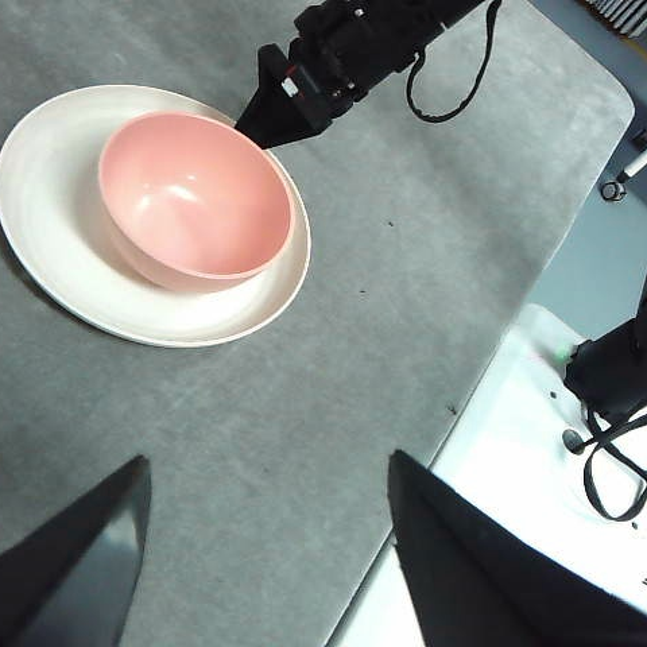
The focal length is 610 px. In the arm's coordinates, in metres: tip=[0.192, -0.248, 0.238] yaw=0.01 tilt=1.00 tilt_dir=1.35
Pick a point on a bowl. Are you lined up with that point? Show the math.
Bowl: pixel (193, 200)
Going straight down, the gripper lands at: (126, 632)
Offset right in the image ≈ 0.009 m
Offset up in the image ≈ 0.265 m
Image right, in the arm's axes = (cos(yaw), sin(yaw)) = (cos(0.01), sin(0.01)) = (1.000, 0.010)
Image up, in the arm's axes = (-sin(yaw), cos(yaw)) = (-0.010, 1.000)
Move = offset right · image right + offset up · image up = 0.009 · (1.000, 0.010) + 0.265 · (-0.010, 1.000) = (0.006, 0.265) m
New position = tip + move = (0.192, -0.248) + (0.006, 0.265) = (0.198, 0.017) m
Length of the move = √(0.006² + 0.265²) = 0.265 m
Lined up (within 0.02 m)? 0.265 ≥ 0.02, so no
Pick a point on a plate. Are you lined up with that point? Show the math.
Plate: pixel (47, 202)
Going straight down, the gripper lands at: (126, 632)
Offset right in the image ≈ -0.081 m
Offset up in the image ≈ 0.231 m
Image right, in the arm's axes = (cos(yaw), sin(yaw)) = (cos(0.01), sin(0.01)) = (1.000, 0.010)
Image up, in the arm's axes = (-sin(yaw), cos(yaw)) = (-0.010, 1.000)
Move = offset right · image right + offset up · image up = -0.081 · (1.000, 0.010) + 0.231 · (-0.010, 1.000) = (-0.083, 0.230) m
New position = tip + move = (0.192, -0.248) + (-0.083, 0.230) = (0.109, -0.018) m
Length of the move = √((-0.083)² + 0.230²) = 0.245 m
Lined up (within 0.02 m)? 0.245 ≥ 0.02, so no
